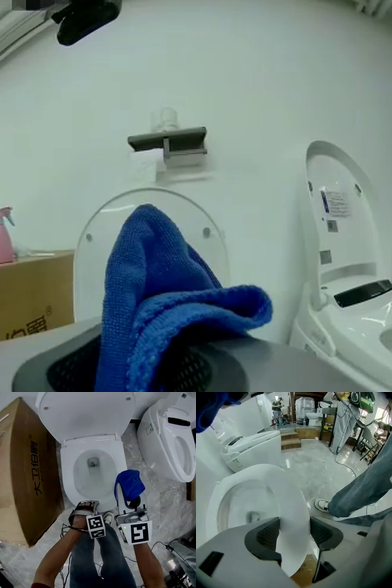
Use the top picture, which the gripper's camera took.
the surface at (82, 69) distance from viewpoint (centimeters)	91
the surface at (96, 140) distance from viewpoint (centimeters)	78
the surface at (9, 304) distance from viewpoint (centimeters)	24
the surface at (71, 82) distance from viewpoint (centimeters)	88
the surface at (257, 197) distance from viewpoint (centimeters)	74
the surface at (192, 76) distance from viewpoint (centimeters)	87
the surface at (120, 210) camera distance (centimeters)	40
